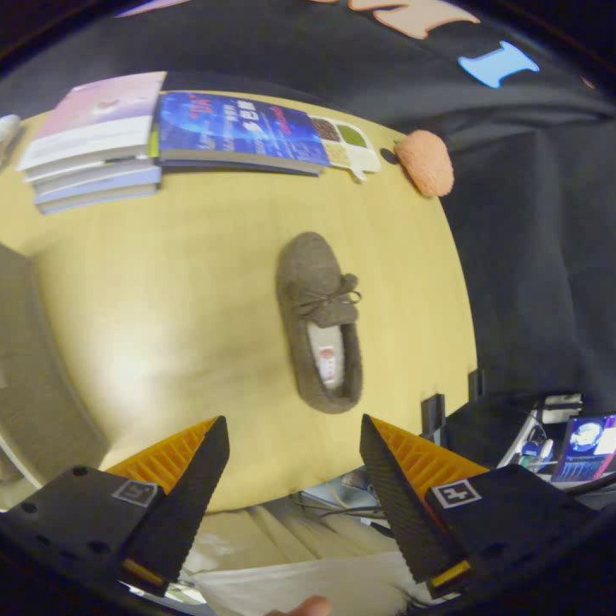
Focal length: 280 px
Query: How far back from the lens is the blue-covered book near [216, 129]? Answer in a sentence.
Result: The depth is 27.6 cm.
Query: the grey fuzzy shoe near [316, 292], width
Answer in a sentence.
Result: My estimate is 8.0 cm.
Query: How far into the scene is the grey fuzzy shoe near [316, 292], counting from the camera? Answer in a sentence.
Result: That's 29.6 cm.
